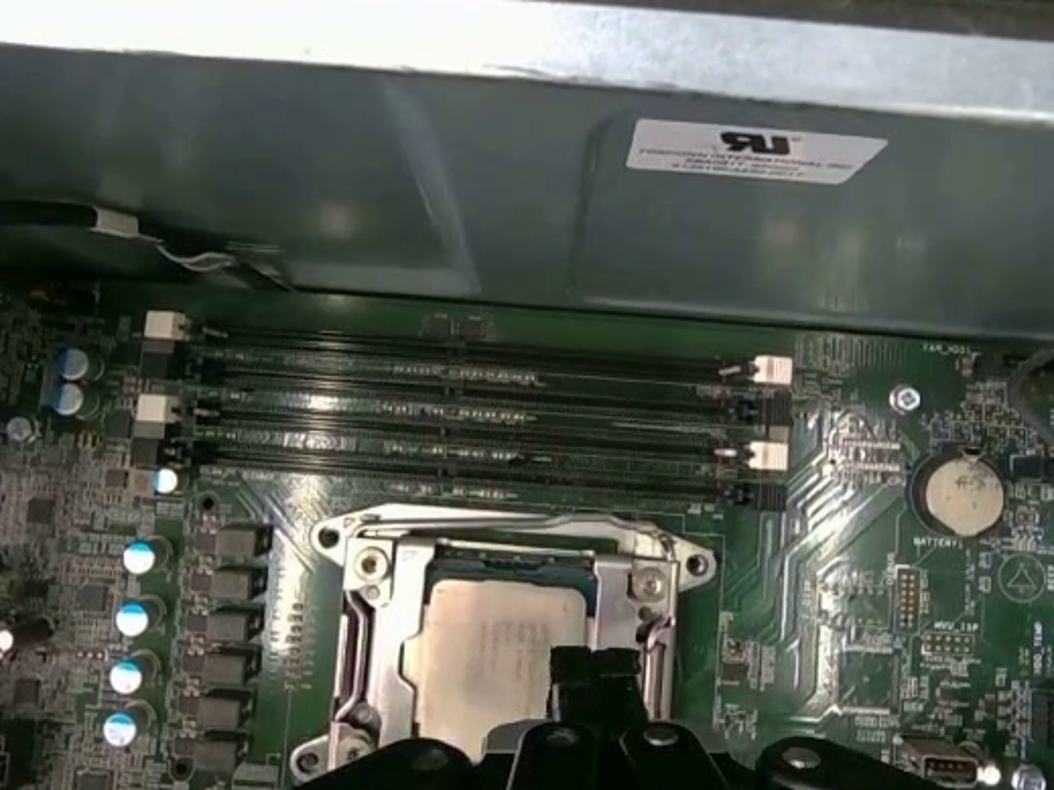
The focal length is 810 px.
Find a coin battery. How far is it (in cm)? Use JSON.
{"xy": [957, 494], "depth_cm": 20.2}
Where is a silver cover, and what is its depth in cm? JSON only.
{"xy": [354, 632], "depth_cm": 19.8}
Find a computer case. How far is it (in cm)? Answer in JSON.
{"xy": [508, 163], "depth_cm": 11.2}
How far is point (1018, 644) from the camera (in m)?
0.205
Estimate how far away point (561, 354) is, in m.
0.208
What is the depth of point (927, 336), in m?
0.211
